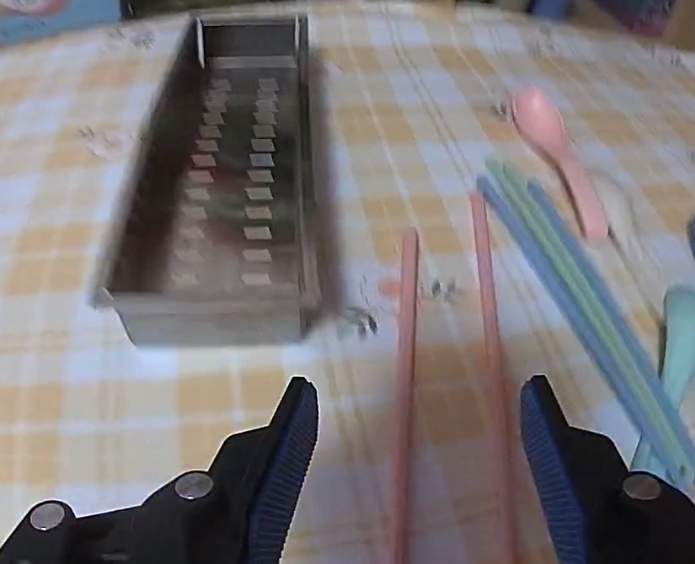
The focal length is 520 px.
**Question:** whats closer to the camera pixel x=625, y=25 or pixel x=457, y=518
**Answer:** Pixel x=457, y=518.

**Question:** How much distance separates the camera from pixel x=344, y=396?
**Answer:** About 22.3 cm.

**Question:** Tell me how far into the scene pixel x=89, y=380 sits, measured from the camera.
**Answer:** About 21.6 cm.

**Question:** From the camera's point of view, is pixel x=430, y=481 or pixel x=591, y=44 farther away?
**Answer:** Pixel x=591, y=44.

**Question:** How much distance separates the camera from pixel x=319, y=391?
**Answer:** About 22.4 cm.

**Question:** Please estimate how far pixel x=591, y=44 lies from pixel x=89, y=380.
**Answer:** About 59.2 cm.

